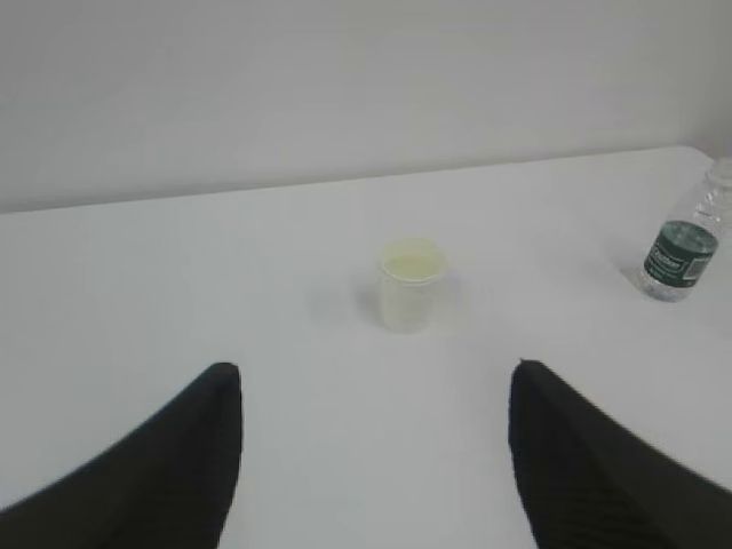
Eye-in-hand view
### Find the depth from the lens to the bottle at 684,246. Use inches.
Around 24.2 inches

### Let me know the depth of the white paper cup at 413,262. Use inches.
Around 22.2 inches

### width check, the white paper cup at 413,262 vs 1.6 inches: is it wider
Yes

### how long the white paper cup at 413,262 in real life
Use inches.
Around 3.9 inches

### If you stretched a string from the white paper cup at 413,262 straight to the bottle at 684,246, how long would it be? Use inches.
Around 11.9 inches

